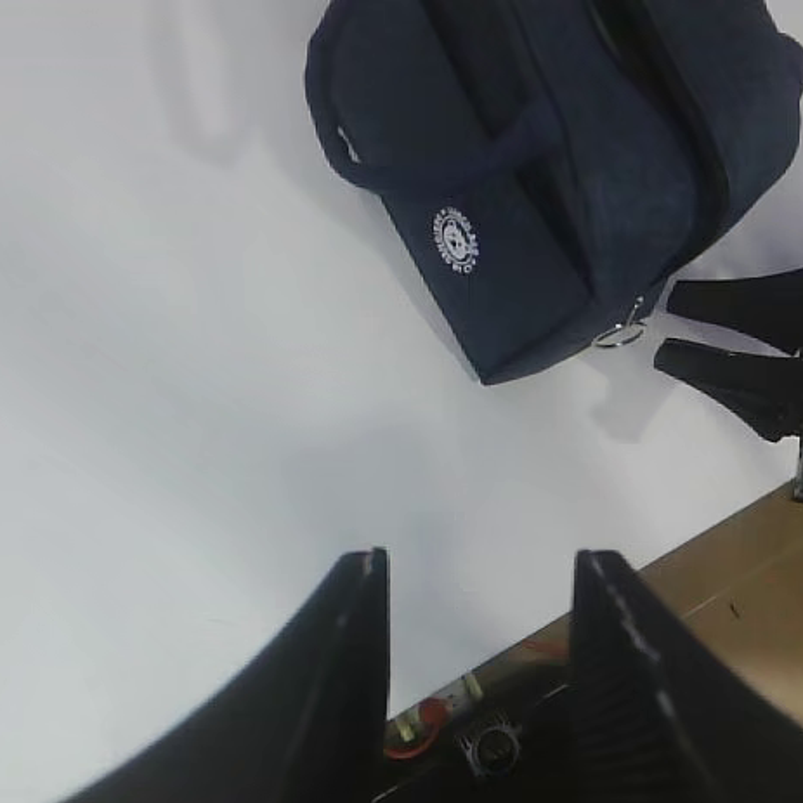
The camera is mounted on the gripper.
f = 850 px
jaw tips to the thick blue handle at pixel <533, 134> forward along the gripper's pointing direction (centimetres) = 23.0
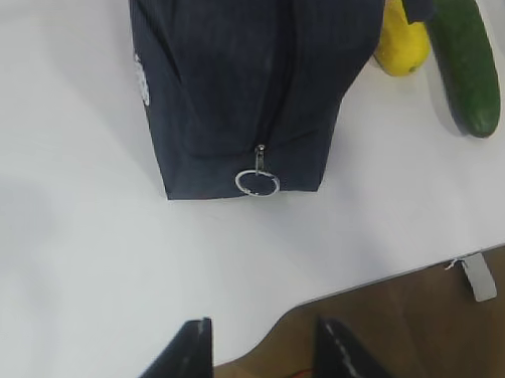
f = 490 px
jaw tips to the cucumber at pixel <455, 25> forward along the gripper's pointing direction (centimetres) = 39.0
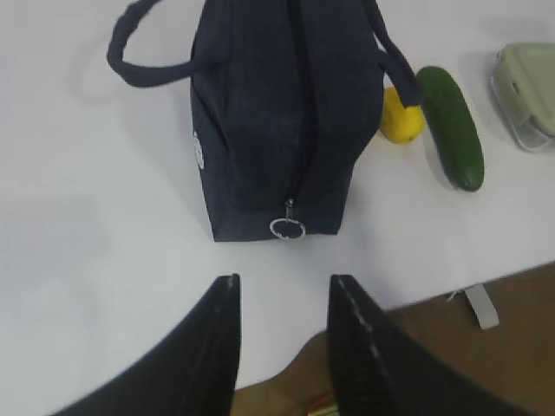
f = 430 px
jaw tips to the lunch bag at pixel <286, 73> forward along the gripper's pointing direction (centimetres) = 19.0
